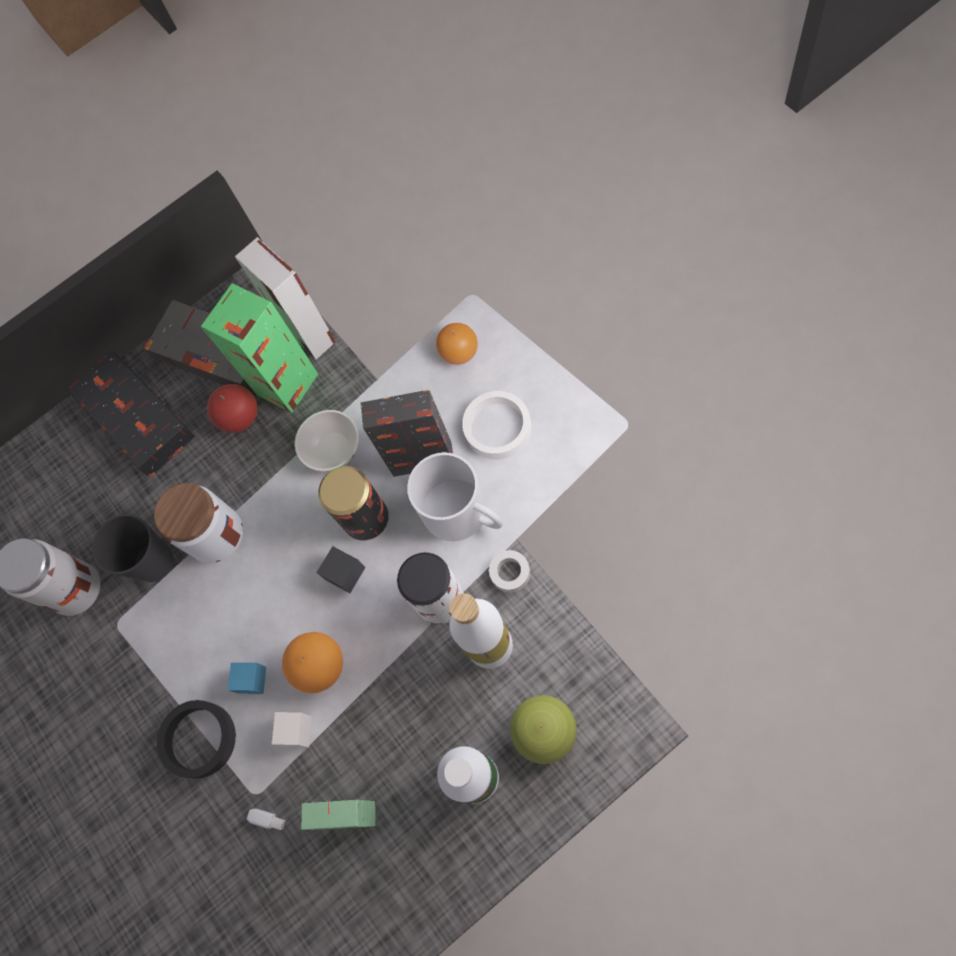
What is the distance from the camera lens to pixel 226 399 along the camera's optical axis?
1.312 m

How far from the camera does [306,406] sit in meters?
1.364

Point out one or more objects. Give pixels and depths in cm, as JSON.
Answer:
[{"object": "box", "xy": [286, 296], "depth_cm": 123.8}]

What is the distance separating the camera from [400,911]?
1.113 metres

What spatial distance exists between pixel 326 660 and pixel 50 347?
0.652m

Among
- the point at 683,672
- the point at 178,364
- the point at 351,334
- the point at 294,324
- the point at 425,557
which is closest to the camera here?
the point at 425,557

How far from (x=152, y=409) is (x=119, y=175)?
174.3cm

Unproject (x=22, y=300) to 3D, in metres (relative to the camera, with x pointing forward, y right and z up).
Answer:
(2.668, -1.302, 0.507)

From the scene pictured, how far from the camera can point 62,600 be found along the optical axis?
123.8 cm

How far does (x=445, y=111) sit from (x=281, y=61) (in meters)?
0.567

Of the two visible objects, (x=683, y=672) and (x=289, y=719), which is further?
(x=683, y=672)

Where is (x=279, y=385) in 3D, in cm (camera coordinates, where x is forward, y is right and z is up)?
(129.8, -27.6, 12.8)

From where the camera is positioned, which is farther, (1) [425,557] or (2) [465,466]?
(2) [465,466]

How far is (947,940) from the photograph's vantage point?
72.07 inches

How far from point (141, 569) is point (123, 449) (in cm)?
20.4

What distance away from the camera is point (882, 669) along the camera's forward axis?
79.47 inches

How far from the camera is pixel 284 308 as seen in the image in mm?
1251

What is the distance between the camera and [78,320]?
4.540 feet
